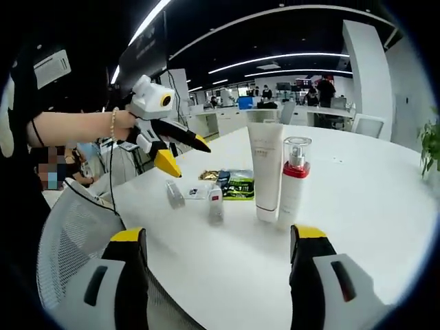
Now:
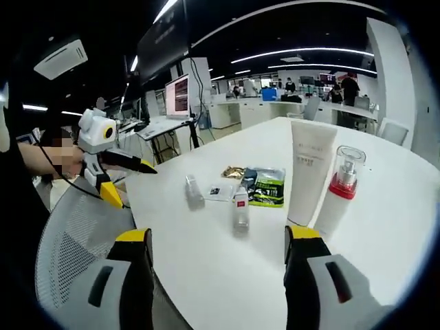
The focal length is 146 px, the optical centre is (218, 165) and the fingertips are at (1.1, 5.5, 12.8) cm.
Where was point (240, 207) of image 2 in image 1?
[215, 201]
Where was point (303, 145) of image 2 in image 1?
[258, 140]
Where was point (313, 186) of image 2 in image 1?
[271, 173]
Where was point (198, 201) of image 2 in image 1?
[178, 199]
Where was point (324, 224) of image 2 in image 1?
[286, 204]
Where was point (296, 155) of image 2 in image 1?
[253, 149]
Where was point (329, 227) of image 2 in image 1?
[291, 206]
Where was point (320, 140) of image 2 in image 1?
[271, 134]
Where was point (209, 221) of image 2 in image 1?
[189, 216]
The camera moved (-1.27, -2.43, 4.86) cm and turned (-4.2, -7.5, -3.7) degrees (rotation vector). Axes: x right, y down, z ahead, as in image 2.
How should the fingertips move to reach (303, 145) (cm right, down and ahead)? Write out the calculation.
In image 1: (258, 140)
Lens distortion: too large to triangulate
Depth ~ 15.6 cm
Right of the camera ~ 10.5 cm
Down from the camera ~ -2.4 cm
Offset = (right, down, depth) - fingertips = (10.5, -2.4, 15.6) - (1.1, 5.5, 12.8) = (9.4, -7.9, 2.8) cm
Between the fingers? no
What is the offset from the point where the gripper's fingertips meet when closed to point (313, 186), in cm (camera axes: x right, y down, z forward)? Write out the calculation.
In image 1: (271, 173)
Lens distortion: too large to triangulate
Depth ~ 16.0 cm
Right of the camera ~ 12.5 cm
Down from the camera ~ 2.8 cm
Offset = (right, down, depth) - fingertips = (12.5, 2.8, 16.0) - (1.1, 5.5, 12.8) = (11.4, -2.7, 3.2) cm
Between the fingers? no
